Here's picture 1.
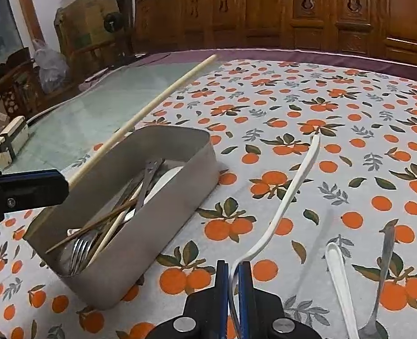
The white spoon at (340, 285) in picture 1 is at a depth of 180 mm.
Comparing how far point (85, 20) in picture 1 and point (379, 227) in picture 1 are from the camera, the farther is point (85, 20) in picture 1.
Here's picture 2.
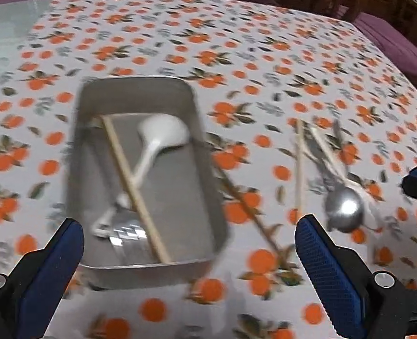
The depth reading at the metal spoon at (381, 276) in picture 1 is 174 mm.
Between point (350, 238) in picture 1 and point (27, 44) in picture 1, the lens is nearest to point (350, 238) in picture 1.
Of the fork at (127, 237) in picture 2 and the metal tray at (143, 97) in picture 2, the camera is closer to the fork.
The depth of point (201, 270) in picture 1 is 224 mm.
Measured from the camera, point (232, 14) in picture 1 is 1364 mm away.
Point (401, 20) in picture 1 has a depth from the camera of 835 mm.
